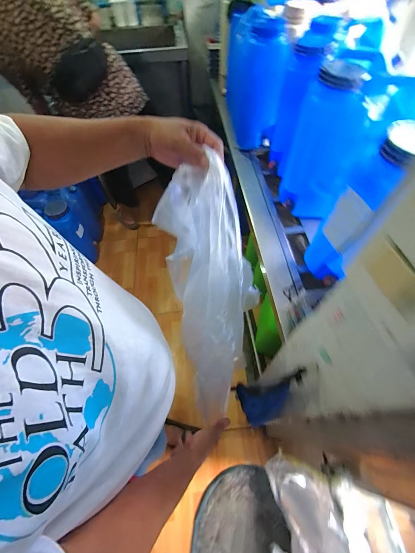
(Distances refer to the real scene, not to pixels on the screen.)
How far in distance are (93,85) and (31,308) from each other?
3.906 feet

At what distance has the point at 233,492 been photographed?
0.963 metres

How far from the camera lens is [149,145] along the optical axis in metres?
0.363

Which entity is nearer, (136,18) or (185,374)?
(185,374)

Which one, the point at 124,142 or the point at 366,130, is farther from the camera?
the point at 366,130

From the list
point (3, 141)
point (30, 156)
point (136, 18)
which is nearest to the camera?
point (3, 141)

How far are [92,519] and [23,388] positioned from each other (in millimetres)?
245

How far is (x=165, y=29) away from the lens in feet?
4.994

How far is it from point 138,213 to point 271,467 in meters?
1.459

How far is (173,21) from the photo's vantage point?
1.496m

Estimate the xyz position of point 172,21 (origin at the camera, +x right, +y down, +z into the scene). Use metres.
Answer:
(-0.216, -1.578, 1.500)

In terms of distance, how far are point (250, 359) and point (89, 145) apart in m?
1.227

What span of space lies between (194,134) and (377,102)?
2.233 feet

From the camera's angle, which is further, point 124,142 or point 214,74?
point 214,74

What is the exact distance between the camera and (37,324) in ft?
0.664

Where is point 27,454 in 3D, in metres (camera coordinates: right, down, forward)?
(-0.116, 0.115, 0.157)

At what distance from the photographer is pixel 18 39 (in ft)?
3.043

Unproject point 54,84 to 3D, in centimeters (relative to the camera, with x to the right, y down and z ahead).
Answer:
(-61.9, -78.2, 98.5)

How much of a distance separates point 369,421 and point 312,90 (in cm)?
86.7

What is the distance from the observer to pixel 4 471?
0.141 meters

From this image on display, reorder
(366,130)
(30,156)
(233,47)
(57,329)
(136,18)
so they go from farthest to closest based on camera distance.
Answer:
(136,18)
(233,47)
(366,130)
(30,156)
(57,329)

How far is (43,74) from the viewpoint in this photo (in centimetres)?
98.0

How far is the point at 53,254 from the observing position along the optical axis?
23.3 cm
